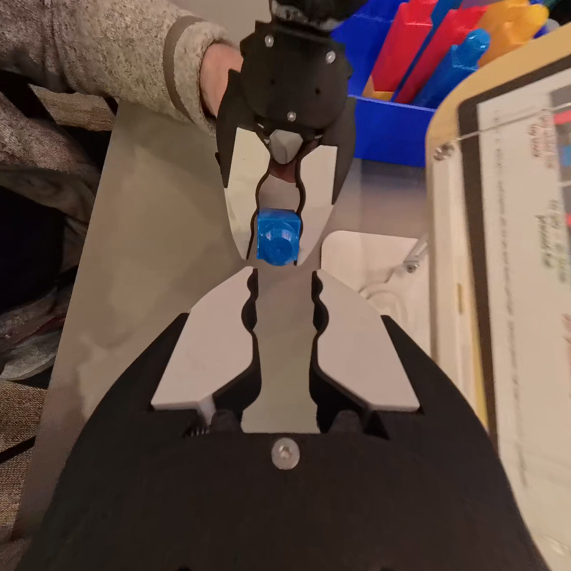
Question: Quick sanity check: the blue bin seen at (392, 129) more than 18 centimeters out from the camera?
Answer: Yes

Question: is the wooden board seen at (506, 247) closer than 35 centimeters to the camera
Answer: Yes

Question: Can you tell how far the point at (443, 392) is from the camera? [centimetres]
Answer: 6.7 centimeters

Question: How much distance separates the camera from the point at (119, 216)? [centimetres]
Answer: 30.0 centimeters

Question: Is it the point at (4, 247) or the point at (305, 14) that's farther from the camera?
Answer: The point at (4, 247)

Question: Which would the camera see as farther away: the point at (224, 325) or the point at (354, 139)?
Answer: The point at (354, 139)

